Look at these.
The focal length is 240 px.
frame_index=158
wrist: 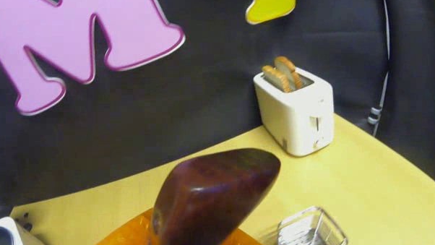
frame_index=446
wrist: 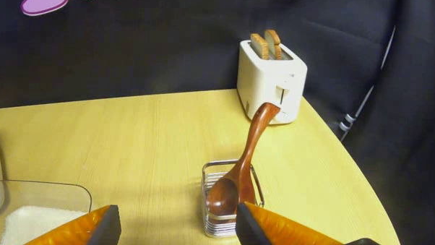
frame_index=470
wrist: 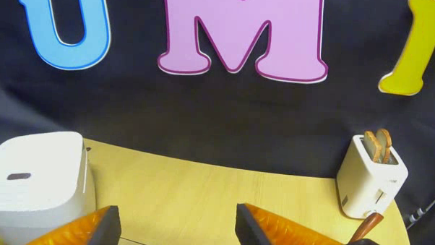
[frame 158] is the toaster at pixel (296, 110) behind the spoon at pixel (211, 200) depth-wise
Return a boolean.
true
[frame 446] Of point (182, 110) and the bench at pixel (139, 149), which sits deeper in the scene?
point (182, 110)
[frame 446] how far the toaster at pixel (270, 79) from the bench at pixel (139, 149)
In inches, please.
13.0 in
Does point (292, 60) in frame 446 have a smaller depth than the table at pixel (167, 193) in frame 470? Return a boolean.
true
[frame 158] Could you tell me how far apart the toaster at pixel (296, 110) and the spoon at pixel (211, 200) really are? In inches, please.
17.1 in
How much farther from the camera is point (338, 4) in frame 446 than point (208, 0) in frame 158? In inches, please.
4.3 in
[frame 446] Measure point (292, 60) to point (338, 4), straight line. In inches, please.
10.4 in
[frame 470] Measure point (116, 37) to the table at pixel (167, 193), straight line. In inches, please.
17.9 in
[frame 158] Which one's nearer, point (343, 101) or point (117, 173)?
point (117, 173)
